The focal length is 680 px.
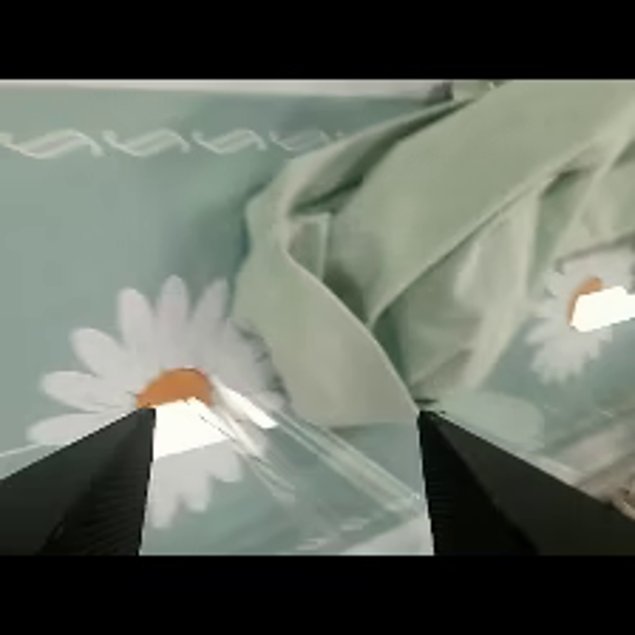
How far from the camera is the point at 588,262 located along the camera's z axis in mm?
453

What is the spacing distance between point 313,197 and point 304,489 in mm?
153

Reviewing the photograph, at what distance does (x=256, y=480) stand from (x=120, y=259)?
0.137 metres

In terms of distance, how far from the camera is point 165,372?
0.916ft

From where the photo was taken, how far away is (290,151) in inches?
11.11

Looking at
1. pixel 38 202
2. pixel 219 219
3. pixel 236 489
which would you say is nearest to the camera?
pixel 38 202

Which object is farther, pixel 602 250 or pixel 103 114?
pixel 602 250

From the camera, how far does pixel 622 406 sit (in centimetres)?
56.8

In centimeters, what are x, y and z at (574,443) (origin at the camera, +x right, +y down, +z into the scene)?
(22.0, 9.1, 53.8)

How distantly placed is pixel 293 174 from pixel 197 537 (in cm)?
17.4

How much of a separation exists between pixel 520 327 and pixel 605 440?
0.674 ft

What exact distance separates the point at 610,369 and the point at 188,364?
38.0 cm

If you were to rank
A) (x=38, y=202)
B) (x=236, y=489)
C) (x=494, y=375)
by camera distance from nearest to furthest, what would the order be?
(x=38, y=202), (x=236, y=489), (x=494, y=375)

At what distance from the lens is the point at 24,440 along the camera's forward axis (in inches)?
9.90

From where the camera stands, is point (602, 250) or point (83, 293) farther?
point (602, 250)

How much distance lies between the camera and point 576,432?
0.533 meters

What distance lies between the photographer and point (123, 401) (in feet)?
0.891

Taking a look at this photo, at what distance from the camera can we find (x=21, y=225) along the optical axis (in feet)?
0.745

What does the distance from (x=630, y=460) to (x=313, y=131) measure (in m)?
0.484

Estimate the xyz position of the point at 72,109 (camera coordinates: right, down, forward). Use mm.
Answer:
(-74, -73, 226)

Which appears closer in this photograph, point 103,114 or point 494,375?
point 103,114

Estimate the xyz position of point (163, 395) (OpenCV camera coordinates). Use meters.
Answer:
(-0.055, 0.028, 0.282)

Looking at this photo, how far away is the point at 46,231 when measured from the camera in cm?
23.3
